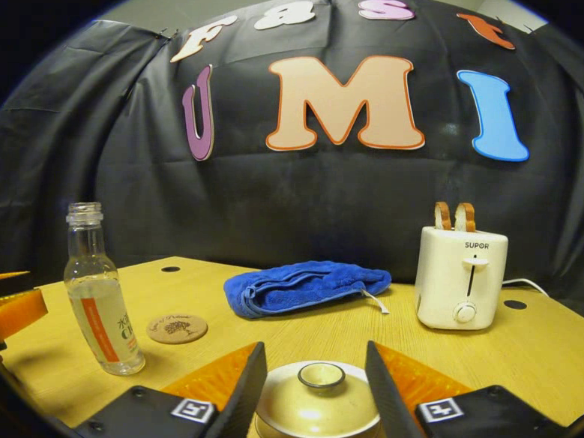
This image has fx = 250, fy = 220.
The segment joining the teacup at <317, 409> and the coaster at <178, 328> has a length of 11 in.
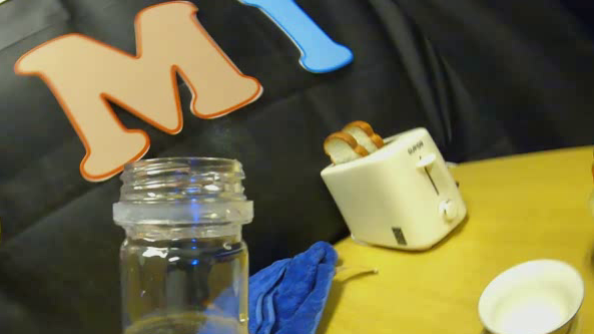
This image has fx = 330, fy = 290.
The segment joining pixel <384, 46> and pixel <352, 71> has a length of 6 in.
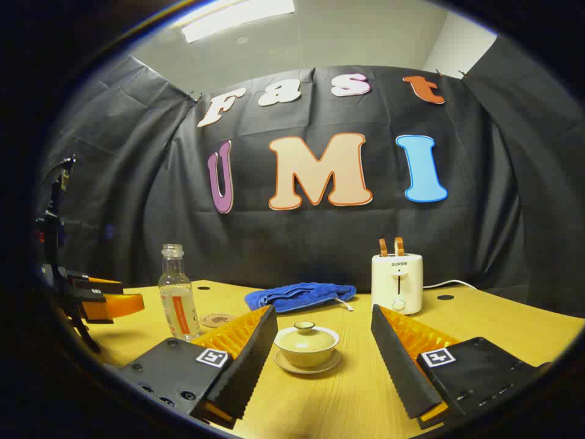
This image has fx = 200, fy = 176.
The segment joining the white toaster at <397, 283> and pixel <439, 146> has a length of 27 in.
